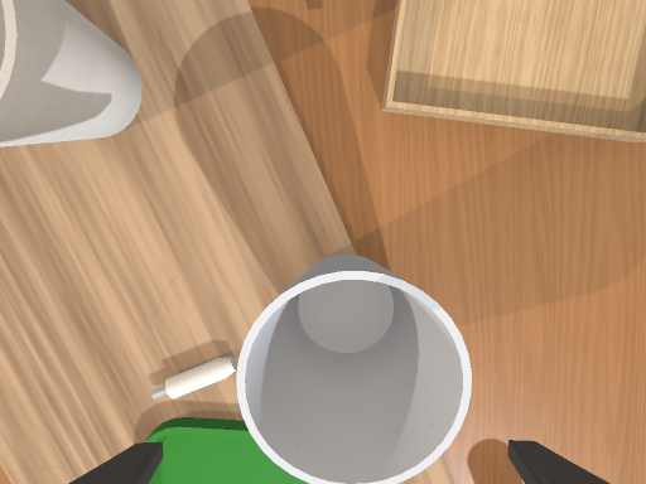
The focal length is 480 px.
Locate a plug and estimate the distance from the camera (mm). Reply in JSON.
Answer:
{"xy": [196, 378], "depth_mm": 254}

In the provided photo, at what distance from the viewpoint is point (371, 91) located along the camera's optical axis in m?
0.242

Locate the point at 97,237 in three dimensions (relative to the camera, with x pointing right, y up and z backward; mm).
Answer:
(-120, 2, -254)

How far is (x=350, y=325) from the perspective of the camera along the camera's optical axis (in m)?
0.255

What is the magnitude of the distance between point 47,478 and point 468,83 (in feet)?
1.051

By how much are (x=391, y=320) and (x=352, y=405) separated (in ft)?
0.183

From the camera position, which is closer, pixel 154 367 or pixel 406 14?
pixel 406 14

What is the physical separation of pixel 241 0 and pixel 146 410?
22.4 centimetres

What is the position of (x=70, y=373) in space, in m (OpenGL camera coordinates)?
(-0.141, -0.074, -0.267)

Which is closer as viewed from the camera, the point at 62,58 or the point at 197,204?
the point at 62,58

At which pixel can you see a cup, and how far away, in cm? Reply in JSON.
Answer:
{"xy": [353, 376], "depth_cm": 23.6}

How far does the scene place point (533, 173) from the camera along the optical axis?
0.247 metres

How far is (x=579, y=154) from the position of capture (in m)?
0.245

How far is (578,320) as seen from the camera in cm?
25.9

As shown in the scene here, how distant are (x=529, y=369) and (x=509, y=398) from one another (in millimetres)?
20

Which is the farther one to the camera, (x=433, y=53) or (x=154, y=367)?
(x=154, y=367)

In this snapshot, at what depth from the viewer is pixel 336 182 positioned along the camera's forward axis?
0.249 meters

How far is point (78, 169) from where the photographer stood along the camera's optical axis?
248mm

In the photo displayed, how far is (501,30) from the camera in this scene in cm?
23.3
